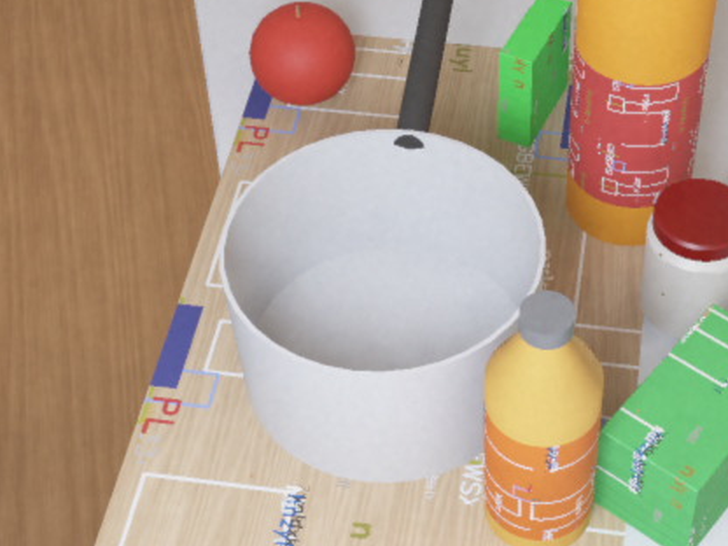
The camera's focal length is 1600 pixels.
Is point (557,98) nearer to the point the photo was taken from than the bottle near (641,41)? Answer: no
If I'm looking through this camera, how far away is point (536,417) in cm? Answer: 86.4cm
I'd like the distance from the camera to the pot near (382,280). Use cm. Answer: 110.5cm
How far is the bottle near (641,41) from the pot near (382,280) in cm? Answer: 25.4cm
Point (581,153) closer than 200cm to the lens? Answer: yes
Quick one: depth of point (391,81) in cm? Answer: 124.1cm
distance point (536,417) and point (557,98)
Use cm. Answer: 40.9cm
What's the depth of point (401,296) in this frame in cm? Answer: 109.5cm
